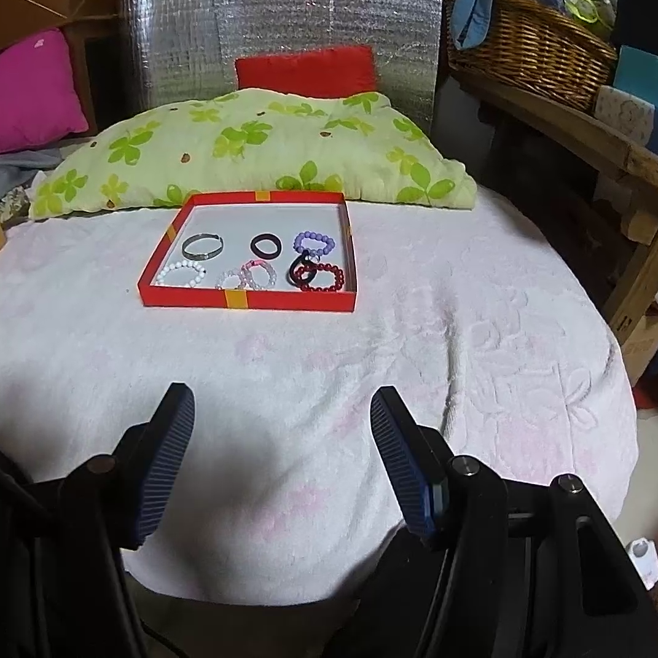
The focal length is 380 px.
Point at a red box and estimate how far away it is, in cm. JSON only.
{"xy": [154, 295], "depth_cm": 45.5}
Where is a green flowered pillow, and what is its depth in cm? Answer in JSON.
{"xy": [352, 146], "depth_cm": 63.4}
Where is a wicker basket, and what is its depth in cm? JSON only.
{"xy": [533, 49], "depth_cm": 53.4}
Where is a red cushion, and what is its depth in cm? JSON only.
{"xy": [341, 71], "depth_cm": 97.4}
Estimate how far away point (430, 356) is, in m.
0.391
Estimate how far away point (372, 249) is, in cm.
55.1
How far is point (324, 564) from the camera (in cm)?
25.6
